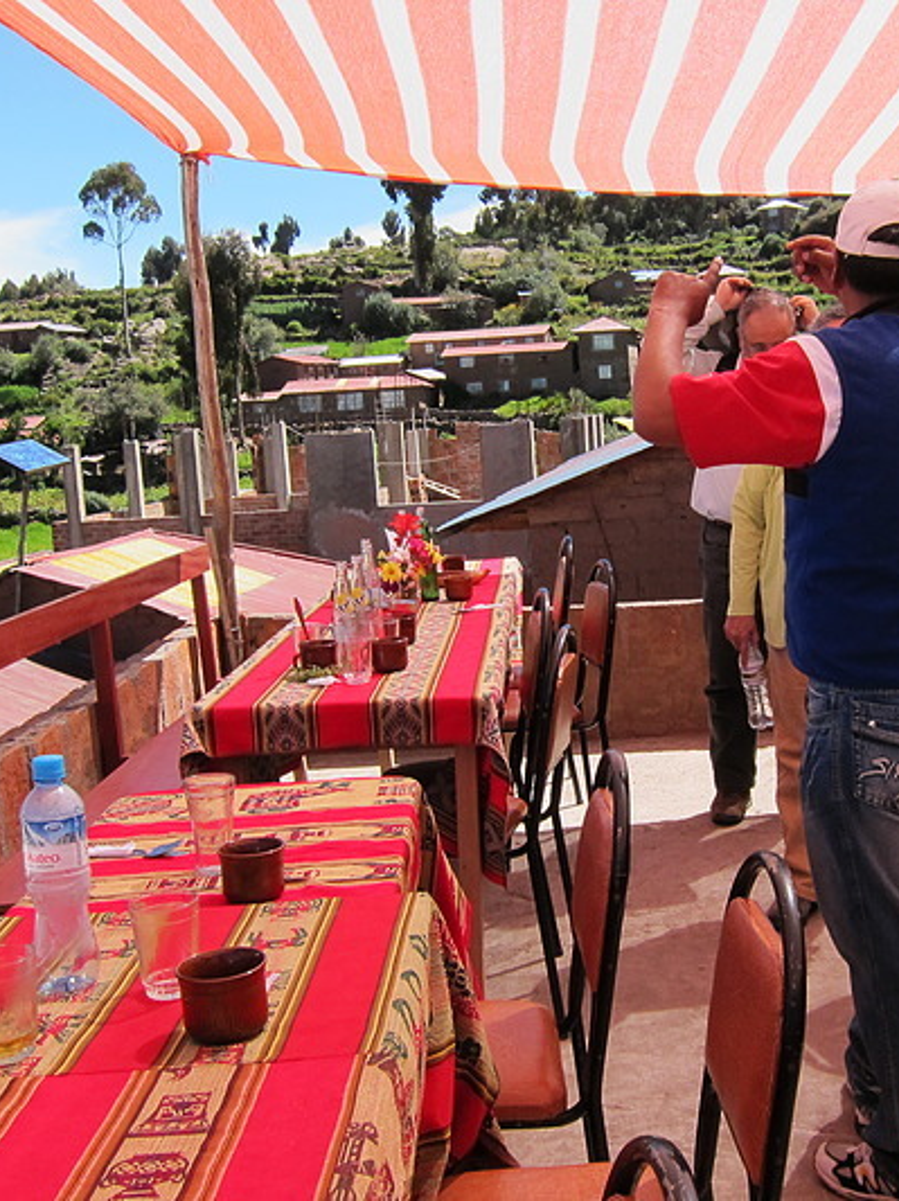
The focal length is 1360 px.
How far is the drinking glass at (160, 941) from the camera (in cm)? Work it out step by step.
Edge pixels: (164, 894), (166, 1001)
Physical size ≈ 14.2 cm
Apparent size = √((166 − 164)² + (1001 − 894)²) = 107 px
Distance = focal length × physical size / apparent size = 1360 × 14.2 / 107 = 180.5 cm
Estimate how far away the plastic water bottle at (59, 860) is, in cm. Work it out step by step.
Edge pixels: (48, 754), (66, 997)
Physical size ≈ 34.3 cm
Apparent size = √((66 − 48)² + (997 − 754)²) = 244 px
Distance = focal length × physical size / apparent size = 1360 × 34.3 / 244 = 191.2 cm
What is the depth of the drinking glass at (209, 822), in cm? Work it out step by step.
Edge pixels: (204, 773), (217, 880)
Physical size ≈ 18.2 cm
Apparent size = √((217 − 204)² + (880 − 773)²) = 108 px
Distance = focal length × physical size / apparent size = 1360 × 18.2 / 108 = 229.2 cm
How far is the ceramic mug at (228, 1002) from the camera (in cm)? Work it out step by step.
Edge pixels: (223, 947), (223, 1046)
Physical size ≈ 11.8 cm
Apparent size = 1046 − 947 = 99 px
Distance = focal length × physical size / apparent size = 1360 × 11.8 / 99 = 162.1 cm
